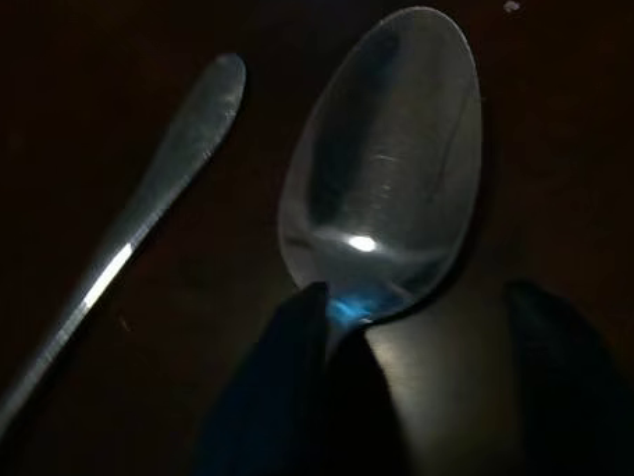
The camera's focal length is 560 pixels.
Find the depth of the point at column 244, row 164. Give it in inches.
5.2 inches
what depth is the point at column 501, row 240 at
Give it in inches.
4.3 inches
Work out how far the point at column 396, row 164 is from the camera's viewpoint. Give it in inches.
4.6 inches
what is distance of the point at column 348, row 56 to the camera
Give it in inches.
5.5 inches
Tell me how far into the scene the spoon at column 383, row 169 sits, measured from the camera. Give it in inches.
4.5 inches
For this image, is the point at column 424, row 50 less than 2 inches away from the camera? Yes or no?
No
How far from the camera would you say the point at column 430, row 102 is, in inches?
4.8 inches
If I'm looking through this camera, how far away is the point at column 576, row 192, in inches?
4.3 inches
